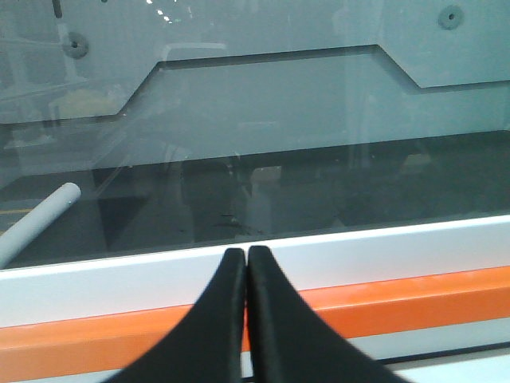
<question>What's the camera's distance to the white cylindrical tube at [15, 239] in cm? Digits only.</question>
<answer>52</answer>
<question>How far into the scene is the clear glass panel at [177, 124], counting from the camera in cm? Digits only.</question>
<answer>94</answer>
